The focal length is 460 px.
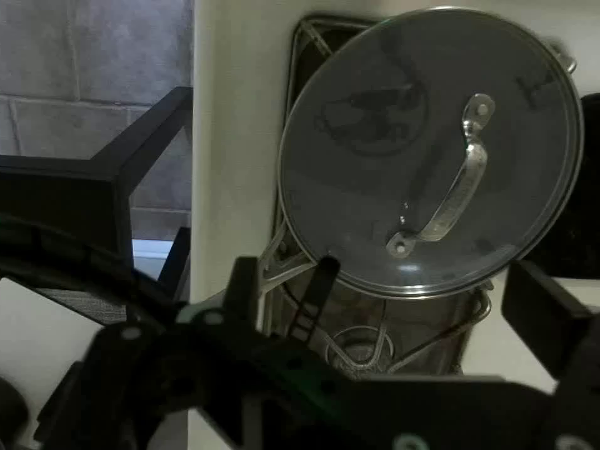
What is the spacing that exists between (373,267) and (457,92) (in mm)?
149

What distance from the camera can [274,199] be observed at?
0.402 meters

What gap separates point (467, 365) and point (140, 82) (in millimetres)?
1082

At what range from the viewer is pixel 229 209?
1.315ft

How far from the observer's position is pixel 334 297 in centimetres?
46.7

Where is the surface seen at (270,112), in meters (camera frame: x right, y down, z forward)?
(-0.024, -0.090, 0.367)

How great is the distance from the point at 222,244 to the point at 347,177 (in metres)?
0.137

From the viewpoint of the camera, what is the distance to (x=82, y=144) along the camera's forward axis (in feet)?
4.236

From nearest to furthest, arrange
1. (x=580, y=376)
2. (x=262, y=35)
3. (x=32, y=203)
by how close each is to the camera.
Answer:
(x=580, y=376)
(x=262, y=35)
(x=32, y=203)

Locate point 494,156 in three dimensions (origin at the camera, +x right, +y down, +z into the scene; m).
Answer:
(0.149, -0.052, 0.354)

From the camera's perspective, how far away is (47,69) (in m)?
1.190

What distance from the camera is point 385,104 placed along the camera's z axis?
0.318m

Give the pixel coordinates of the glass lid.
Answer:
[422, 150]

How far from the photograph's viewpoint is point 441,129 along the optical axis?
0.329 metres

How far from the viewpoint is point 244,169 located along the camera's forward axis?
0.387 m

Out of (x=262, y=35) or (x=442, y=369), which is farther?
(x=442, y=369)

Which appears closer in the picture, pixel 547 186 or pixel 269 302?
pixel 547 186

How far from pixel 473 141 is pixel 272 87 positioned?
0.520 feet

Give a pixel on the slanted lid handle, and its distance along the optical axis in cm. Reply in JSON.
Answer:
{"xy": [463, 195], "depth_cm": 28.0}
